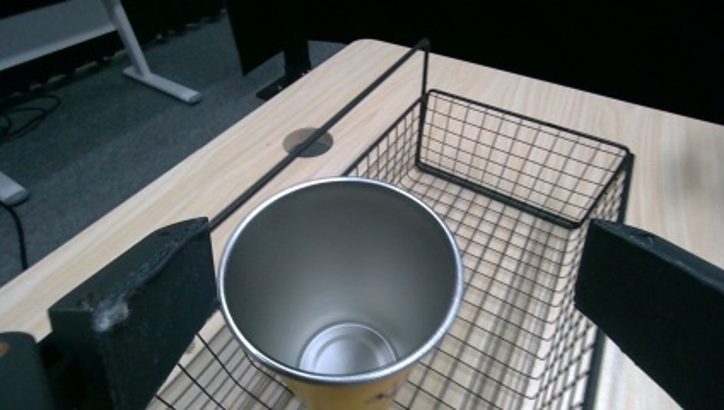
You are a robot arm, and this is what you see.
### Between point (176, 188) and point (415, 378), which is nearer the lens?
point (415, 378)

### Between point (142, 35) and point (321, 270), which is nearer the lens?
point (321, 270)

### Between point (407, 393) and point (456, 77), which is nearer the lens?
point (407, 393)

